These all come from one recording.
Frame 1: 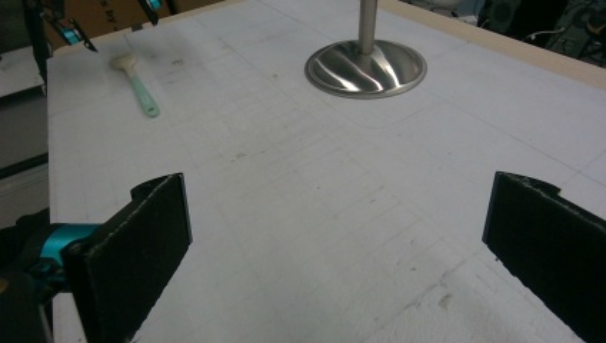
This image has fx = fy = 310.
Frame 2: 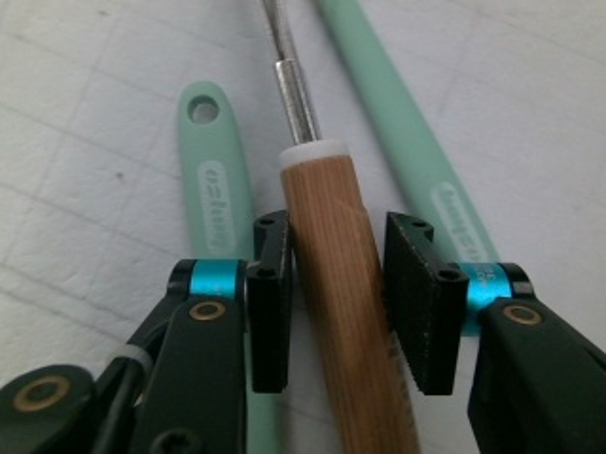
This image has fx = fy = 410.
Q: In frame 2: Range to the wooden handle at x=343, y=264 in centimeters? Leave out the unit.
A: 8.4
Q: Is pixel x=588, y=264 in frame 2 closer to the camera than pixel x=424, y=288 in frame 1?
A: Yes.
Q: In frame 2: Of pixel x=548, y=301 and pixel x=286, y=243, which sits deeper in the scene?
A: pixel x=548, y=301
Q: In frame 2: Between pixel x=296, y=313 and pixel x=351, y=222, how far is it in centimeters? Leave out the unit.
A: 2.9
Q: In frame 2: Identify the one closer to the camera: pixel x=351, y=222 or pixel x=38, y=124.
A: pixel x=351, y=222
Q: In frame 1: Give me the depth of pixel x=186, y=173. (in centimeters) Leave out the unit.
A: 27.7
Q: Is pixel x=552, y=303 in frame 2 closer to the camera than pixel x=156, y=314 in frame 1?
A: Yes.
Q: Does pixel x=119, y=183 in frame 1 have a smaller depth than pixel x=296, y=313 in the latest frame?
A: No.
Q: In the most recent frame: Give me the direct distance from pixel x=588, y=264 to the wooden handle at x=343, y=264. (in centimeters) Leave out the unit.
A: 7.8
